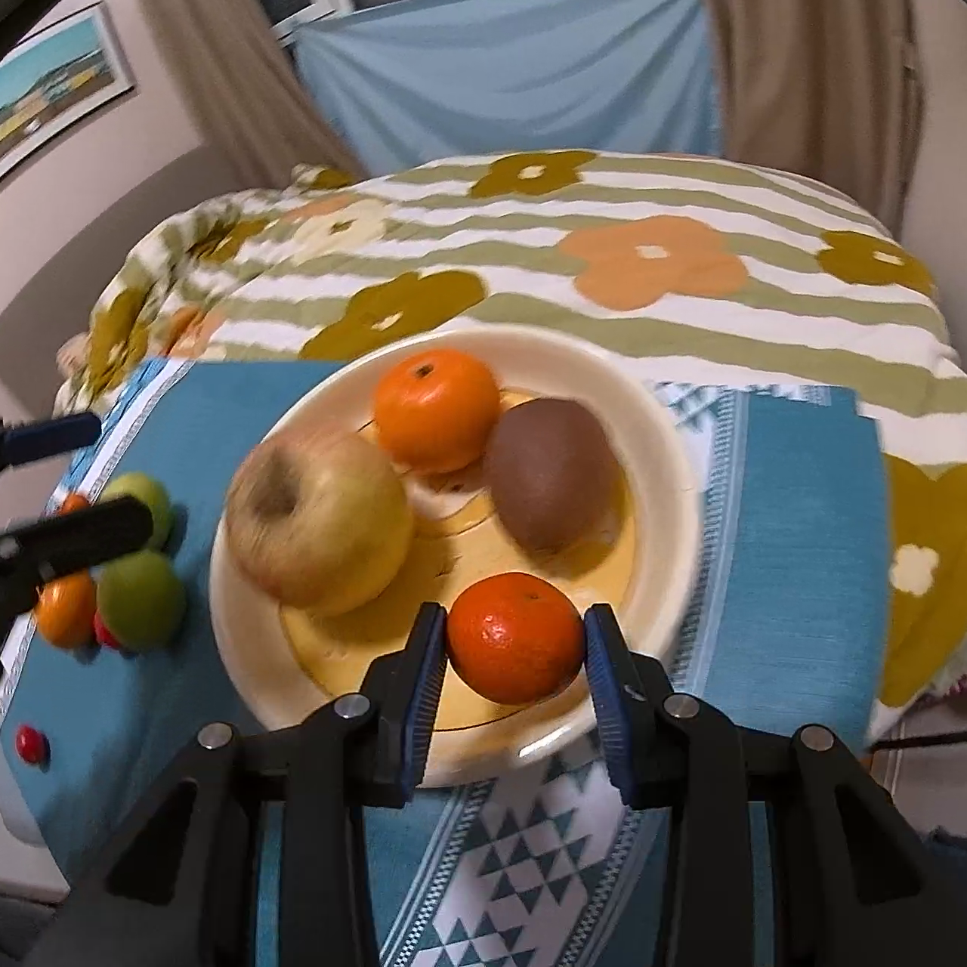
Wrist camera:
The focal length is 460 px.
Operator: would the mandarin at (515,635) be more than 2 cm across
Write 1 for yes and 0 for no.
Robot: 1
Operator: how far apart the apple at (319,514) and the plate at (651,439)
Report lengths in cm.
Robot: Roughly 12.1 cm in a straight line.
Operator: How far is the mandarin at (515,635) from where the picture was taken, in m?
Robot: It's 0.105 m away.
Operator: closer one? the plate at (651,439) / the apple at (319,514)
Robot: The apple is in front.
